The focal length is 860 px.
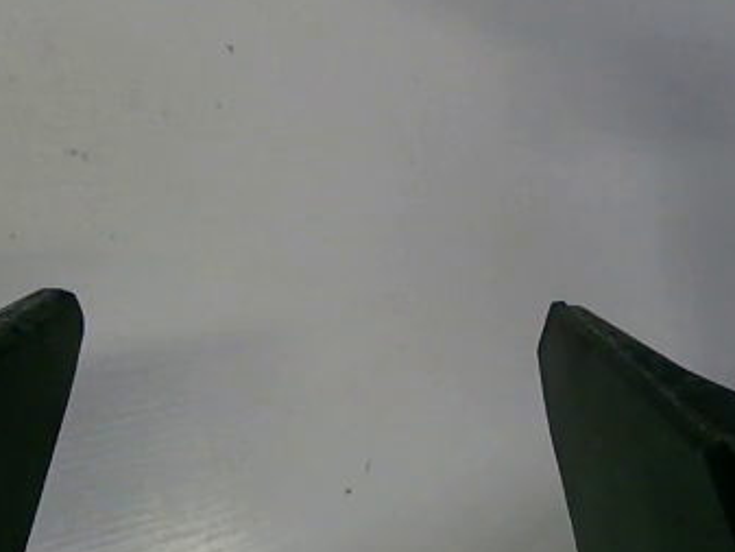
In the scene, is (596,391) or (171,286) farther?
(171,286)

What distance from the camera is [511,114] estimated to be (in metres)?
0.45

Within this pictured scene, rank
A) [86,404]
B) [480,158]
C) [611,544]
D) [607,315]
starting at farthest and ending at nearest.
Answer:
[607,315] → [480,158] → [86,404] → [611,544]

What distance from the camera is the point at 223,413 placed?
0.31 m

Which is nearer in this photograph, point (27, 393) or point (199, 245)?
point (27, 393)

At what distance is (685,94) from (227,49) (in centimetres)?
42.2

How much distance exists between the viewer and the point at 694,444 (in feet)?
0.29

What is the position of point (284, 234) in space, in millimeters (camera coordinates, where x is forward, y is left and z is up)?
(331, 32, 16)

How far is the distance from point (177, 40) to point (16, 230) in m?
0.09

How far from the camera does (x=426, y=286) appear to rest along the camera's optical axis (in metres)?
0.39

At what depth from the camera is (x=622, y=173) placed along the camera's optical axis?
543 mm

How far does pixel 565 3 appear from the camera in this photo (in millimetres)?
499

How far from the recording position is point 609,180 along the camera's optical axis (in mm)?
530

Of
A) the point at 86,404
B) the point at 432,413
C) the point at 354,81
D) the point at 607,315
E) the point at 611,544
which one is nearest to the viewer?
the point at 611,544

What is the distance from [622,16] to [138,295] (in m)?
0.40

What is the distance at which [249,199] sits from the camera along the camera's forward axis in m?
0.32

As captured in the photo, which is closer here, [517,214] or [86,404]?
[86,404]

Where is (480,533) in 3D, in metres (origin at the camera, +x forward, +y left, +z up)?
(0.418, -0.054, -0.122)

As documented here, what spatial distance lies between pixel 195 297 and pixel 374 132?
119mm

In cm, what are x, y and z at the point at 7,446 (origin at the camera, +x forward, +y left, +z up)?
(12.1, 5.1, -2.4)

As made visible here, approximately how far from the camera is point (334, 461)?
0.35 m

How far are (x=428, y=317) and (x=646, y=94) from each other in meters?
0.28

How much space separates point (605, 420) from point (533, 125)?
370 mm
